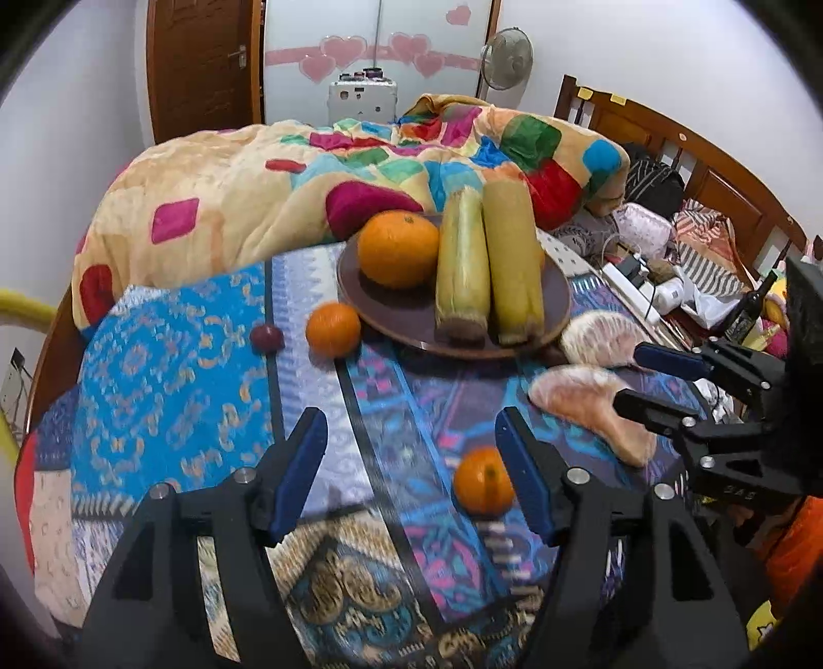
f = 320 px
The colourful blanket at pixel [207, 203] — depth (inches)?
15.9 in
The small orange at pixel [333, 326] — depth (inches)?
7.6 in
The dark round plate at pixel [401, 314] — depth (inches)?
9.0 in
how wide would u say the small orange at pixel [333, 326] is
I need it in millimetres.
35 mm
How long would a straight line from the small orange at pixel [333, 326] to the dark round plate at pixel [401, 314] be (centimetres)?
5.6 cm
